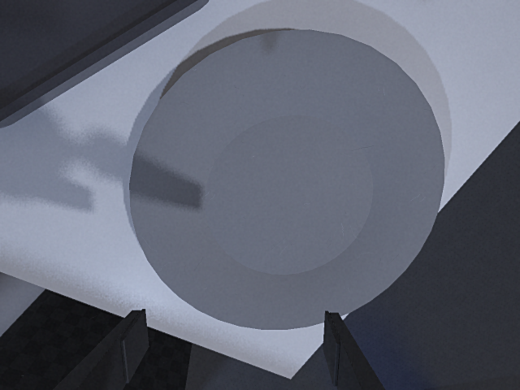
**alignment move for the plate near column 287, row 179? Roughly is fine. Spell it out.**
Twenty-nine millimetres right, forty-six millimetres up

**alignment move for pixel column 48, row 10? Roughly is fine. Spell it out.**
One hundred eight millimetres left, one hundred forty-five millimetres up

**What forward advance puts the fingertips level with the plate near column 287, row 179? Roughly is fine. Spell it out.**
One hundred millimetres

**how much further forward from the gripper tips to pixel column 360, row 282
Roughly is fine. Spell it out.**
One hundred thirteen millimetres

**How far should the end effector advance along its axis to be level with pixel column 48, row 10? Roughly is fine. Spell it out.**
Sixty-nine millimetres

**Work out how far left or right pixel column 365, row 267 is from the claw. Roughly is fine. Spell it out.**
Ninety-six millimetres right

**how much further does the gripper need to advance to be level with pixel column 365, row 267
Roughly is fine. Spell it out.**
One hundred thirteen millimetres

